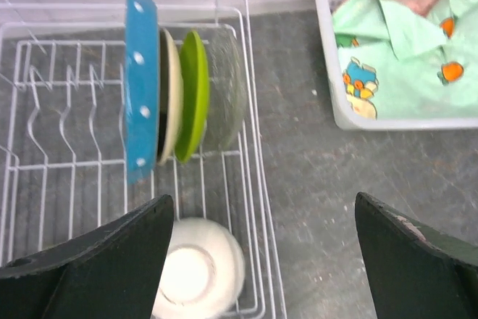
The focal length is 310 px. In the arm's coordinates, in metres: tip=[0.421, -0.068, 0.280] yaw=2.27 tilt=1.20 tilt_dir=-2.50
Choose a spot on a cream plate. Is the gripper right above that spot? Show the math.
Cream plate: pixel (170, 95)
Spot straight below the gripper: (236, 240)
Error right in the picture ≈ -0.070 m
Error up in the picture ≈ 0.122 m
Picture right, in the arm's axes = (cos(yaw), sin(yaw)) = (cos(2.27), sin(2.27)) = (-0.644, 0.765)
Picture up, in the arm's axes = (-sin(yaw), cos(yaw)) = (-0.765, -0.644)
Move = error right * picture right + error up * picture up = -0.070 * (-0.644, 0.765) + 0.122 * (-0.765, -0.644) = (-0.048, -0.132) m
Target = tip + move = (0.421, -0.068) + (-0.048, -0.132) = (0.373, -0.200) m
Distance to move = sqrt((-0.048)^2 + (-0.132)^2) = 0.140 m
Lined up (within 0.02 m)? 0.140 >= 0.02, so no
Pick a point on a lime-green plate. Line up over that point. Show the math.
Lime-green plate: pixel (193, 95)
Spot straight below the gripper: (236, 240)
Error right in the picture ≈ -0.050 m
Error up in the picture ≈ 0.127 m
Picture right, in the arm's axes = (cos(yaw), sin(yaw)) = (cos(2.27), sin(2.27)) = (-0.644, 0.765)
Picture up, in the arm's axes = (-sin(yaw), cos(yaw)) = (-0.765, -0.644)
Move = error right * picture right + error up * picture up = -0.050 * (-0.644, 0.765) + 0.127 * (-0.765, -0.644) = (-0.065, -0.120) m
Target = tip + move = (0.421, -0.068) + (-0.065, -0.120) = (0.356, -0.188) m
Distance to move = sqrt((-0.065)^2 + (-0.120)^2) = 0.136 m
Lined up before moving (within 0.02 m)? 0.136 >= 0.02, so no
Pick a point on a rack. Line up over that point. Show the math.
Rack: pixel (49, 131)
Spot straight below the gripper: (236, 240)
Error right in the picture ≈ -0.244 m
Error up in the picture ≈ 0.136 m
Picture right, in the arm's axes = (cos(yaw), sin(yaw)) = (cos(2.27), sin(2.27)) = (-0.644, 0.765)
Picture up, in the arm's axes = (-sin(yaw), cos(yaw)) = (-0.765, -0.644)
Move = error right * picture right + error up * picture up = -0.244 * (-0.644, 0.765) + 0.136 * (-0.765, -0.644) = (0.053, -0.274) m
Target = tip + move = (0.421, -0.068) + (0.053, -0.274) = (0.474, -0.342) m
Distance to move = sqrt(0.053^2 + (-0.274)^2) = 0.279 m
Lined up before moving (within 0.02 m)? 0.279 >= 0.02, so no
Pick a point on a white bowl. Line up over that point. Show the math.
White bowl: pixel (190, 272)
Spot straight below the gripper: (236, 240)
Error right in the picture ≈ -0.048 m
Error up in the picture ≈ -0.037 m
Picture right, in the arm's axes = (cos(yaw), sin(yaw)) = (cos(2.27), sin(2.27)) = (-0.644, 0.765)
Picture up, in the arm's axes = (-sin(yaw), cos(yaw)) = (-0.765, -0.644)
Move = error right * picture right + error up * picture up = -0.048 * (-0.644, 0.765) + (-0.037) * (-0.765, -0.644) = (0.059, -0.013) m
Target = tip + move = (0.421, -0.068) + (0.059, -0.013) = (0.480, -0.081) m
Distance to move = sqrt(0.059^2 + (-0.013)^2) = 0.060 m
Lined up before moving (within 0.02 m)? 0.060 >= 0.02, so no
